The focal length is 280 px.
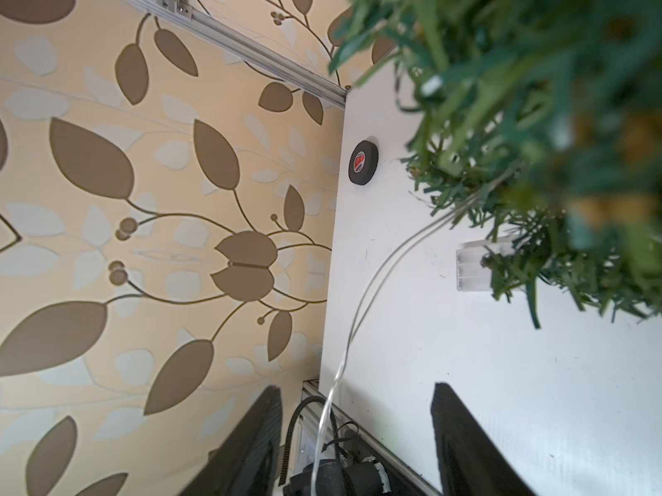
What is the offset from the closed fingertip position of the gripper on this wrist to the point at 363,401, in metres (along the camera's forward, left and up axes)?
(0.414, -0.054, -0.213)

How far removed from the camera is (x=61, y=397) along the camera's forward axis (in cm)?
52.1

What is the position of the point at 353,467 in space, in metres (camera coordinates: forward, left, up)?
(0.414, -0.036, -0.303)

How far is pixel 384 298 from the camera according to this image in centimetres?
49.3

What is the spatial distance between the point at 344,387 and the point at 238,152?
21.58 inches

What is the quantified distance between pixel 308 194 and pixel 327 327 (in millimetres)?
334

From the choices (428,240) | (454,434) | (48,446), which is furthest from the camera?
(48,446)

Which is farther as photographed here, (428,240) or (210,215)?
(210,215)

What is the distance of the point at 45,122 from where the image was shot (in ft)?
1.705

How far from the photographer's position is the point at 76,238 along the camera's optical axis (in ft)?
1.754

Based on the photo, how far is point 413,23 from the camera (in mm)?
65

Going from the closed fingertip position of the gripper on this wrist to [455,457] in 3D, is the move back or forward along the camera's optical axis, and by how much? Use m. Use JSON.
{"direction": "back", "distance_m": 0.022}

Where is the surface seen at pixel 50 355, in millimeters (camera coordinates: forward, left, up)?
(515, 477, -171)

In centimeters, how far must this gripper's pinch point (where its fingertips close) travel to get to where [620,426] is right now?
27.6

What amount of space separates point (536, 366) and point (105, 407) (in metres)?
0.703

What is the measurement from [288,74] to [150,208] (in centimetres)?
44.2

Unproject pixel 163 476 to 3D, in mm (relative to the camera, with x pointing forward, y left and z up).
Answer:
(594, 336, -430)

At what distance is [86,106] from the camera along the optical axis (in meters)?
0.546

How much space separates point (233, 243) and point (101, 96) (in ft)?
1.146

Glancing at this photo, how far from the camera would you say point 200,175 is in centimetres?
63.5

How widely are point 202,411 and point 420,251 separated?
1.857ft

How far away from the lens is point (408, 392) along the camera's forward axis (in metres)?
0.419

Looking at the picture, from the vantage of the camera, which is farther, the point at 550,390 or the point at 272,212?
the point at 272,212

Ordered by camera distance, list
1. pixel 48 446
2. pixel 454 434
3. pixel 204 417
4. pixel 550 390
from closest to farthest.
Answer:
pixel 454 434 → pixel 550 390 → pixel 48 446 → pixel 204 417

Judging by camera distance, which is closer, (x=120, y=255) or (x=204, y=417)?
(x=120, y=255)

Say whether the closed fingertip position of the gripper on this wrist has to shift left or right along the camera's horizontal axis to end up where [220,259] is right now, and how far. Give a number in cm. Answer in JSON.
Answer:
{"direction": "left", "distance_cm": 25.5}

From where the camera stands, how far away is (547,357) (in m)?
0.266
